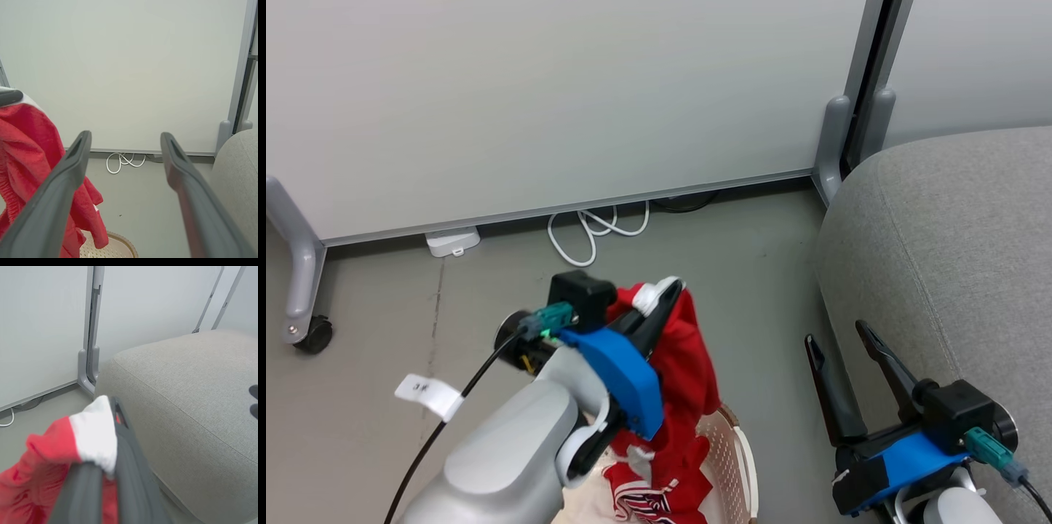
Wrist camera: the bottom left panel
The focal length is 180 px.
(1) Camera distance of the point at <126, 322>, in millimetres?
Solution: 880 millimetres
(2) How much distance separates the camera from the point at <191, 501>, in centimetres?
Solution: 43.8 centimetres
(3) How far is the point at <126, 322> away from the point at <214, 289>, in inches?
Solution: 34.9 inches
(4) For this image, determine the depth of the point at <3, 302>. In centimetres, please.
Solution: 45.7 centimetres
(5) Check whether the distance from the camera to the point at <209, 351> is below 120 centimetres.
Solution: yes
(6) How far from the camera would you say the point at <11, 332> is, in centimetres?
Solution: 51.6 centimetres
